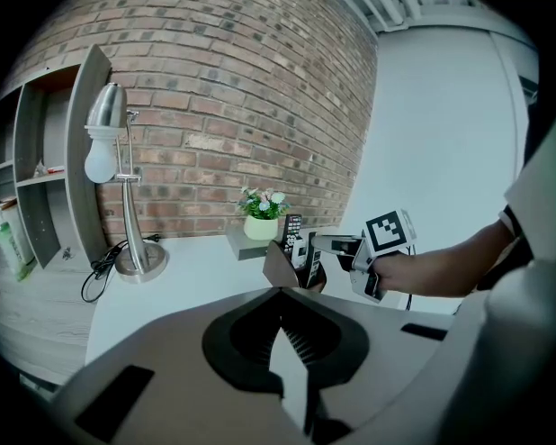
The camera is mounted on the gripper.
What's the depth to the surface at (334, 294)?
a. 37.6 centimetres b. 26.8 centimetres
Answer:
a
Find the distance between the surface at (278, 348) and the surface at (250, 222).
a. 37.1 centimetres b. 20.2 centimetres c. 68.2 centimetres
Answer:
a
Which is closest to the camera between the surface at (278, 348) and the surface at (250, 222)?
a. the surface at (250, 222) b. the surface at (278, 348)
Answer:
b
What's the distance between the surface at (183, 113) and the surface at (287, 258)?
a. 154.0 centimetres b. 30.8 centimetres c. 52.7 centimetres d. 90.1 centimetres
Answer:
c
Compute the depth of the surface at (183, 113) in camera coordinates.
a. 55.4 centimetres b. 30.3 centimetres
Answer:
b
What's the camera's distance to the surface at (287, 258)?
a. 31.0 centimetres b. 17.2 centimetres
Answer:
a
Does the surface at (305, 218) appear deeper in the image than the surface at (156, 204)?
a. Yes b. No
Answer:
a
